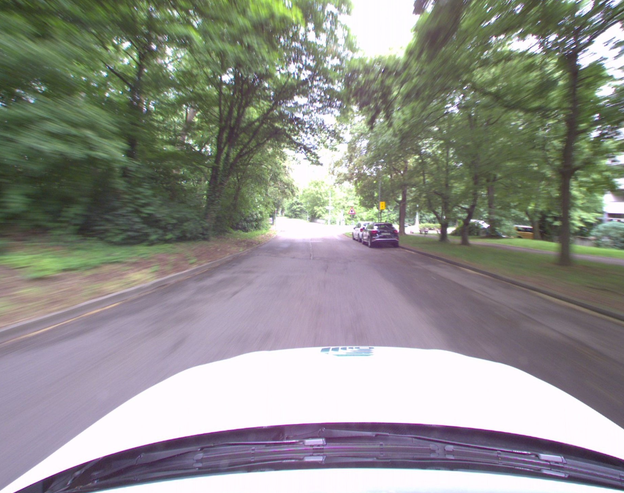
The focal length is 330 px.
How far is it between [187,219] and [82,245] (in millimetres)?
5794

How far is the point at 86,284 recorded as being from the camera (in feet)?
23.6

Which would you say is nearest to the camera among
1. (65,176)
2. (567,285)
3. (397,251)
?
(567,285)

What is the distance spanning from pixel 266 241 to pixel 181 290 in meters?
17.3

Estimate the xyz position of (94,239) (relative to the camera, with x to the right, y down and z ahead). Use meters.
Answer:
(-6.47, -0.27, 10.63)

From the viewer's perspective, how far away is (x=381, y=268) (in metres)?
10.9

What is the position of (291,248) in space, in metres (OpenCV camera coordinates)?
(-1.12, 0.06, 20.06)

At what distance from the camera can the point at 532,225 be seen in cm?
3309

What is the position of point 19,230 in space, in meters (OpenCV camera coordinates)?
(-6.98, -0.42, 8.69)

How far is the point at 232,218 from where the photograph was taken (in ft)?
81.9

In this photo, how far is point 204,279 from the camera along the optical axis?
31.6 feet

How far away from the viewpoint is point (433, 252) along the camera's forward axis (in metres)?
15.2

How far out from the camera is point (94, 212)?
34.4ft

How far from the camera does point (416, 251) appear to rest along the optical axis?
16.2m

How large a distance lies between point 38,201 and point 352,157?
26123 millimetres

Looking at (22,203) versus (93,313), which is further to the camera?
(22,203)

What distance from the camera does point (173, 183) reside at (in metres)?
22.0

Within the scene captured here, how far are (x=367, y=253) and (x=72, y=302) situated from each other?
12.0 metres

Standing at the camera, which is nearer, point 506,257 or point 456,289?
point 456,289

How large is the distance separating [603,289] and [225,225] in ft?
73.1

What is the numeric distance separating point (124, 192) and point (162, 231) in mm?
2268

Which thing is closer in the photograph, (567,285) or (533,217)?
(567,285)

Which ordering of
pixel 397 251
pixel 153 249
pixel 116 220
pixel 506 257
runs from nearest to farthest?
1. pixel 116 220
2. pixel 153 249
3. pixel 506 257
4. pixel 397 251
